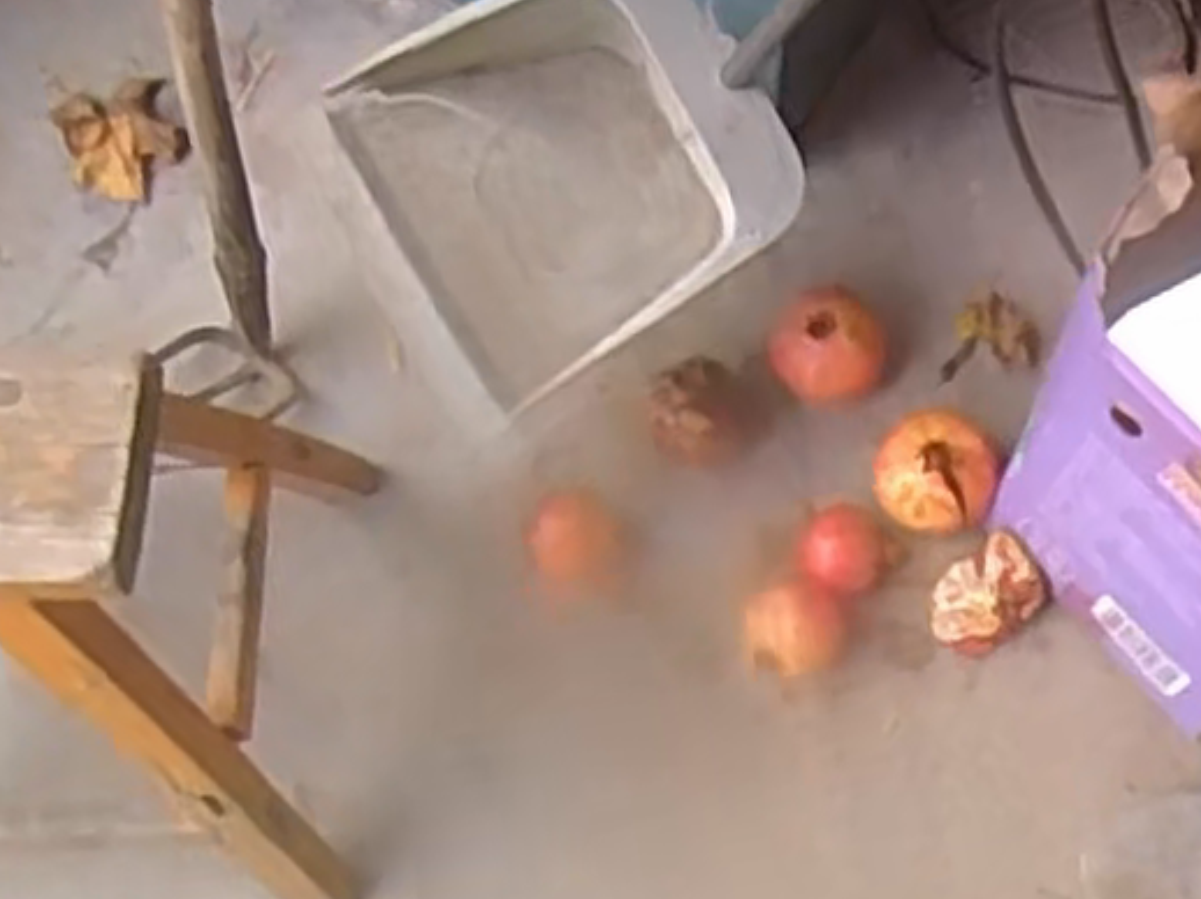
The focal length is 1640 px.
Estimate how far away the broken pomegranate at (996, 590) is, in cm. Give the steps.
Endpoints: (933, 639), (1033, 557)
Actual size ~ 9.4 cm
Size in the image = sqrt((1033 - 933)**2 + (639 - 557)**2) = 129 px
Distance = focal length * actual size / size in the image = 1640 * 9.4 / 129 = 119.5 cm
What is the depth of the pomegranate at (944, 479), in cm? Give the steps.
Endpoints: (872, 471), (999, 471)
Actual size ~ 9.4 cm
Size in the image = 999 - 872 = 127 px
Distance = focal length * actual size / size in the image = 1640 * 9.4 / 127 = 121.4 cm
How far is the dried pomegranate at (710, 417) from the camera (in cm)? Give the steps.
Endpoints: (703, 356), (703, 466)
Actual size ~ 8.4 cm
Size in the image = 466 - 356 = 110 px
Distance = focal length * actual size / size in the image = 1640 * 8.4 / 110 = 125.2 cm
